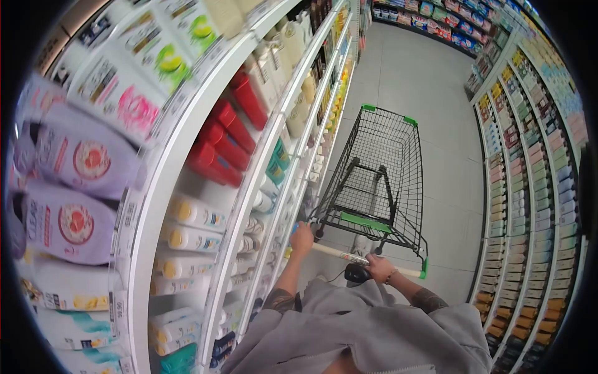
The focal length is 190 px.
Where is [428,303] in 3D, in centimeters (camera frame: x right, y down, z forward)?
(32.3, 28.6, 34.2)

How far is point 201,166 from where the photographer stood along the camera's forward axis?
357mm

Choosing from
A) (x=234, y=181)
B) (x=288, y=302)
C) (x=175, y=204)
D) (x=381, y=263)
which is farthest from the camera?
(x=381, y=263)

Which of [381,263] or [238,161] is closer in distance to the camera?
[238,161]

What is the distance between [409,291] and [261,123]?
2.194ft

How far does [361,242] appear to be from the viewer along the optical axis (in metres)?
1.417

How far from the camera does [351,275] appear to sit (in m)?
0.608

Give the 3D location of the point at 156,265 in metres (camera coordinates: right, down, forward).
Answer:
(-0.297, 0.156, 0.292)

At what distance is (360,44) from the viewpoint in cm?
172.7

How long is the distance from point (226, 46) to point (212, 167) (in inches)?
10.16

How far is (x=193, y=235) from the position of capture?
0.343 metres

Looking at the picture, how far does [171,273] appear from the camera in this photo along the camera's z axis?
0.289 metres

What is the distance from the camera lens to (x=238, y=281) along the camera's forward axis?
640mm

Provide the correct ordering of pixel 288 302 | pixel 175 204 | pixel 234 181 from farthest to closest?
1. pixel 234 181
2. pixel 288 302
3. pixel 175 204

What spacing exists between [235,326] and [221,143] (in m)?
0.734

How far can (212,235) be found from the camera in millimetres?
408

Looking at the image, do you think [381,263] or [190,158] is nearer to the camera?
[190,158]

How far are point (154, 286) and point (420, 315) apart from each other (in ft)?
1.742

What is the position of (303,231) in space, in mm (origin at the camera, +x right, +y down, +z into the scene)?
(10, 143, 657)

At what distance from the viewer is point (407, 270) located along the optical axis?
0.581 metres

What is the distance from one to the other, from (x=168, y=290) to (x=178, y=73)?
1.448ft

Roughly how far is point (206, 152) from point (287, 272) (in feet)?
1.285

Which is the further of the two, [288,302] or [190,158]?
[288,302]
